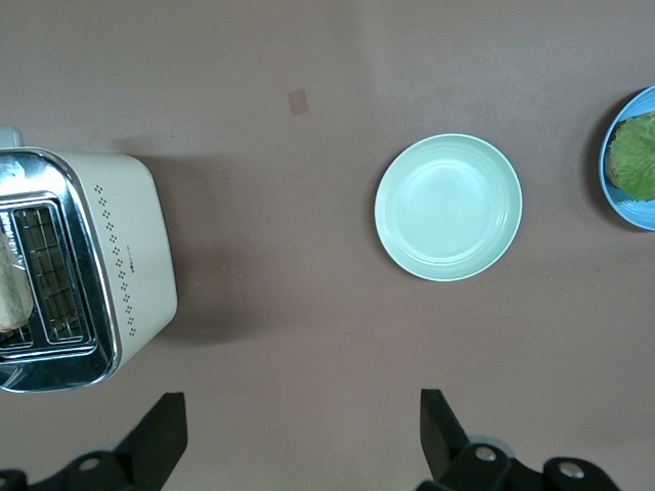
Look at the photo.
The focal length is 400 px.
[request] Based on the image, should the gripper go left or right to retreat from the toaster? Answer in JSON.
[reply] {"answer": "right"}
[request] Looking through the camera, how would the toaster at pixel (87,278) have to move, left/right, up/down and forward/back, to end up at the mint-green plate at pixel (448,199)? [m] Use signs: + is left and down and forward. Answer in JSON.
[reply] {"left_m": -0.405, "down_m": -0.098, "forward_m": 0.156}
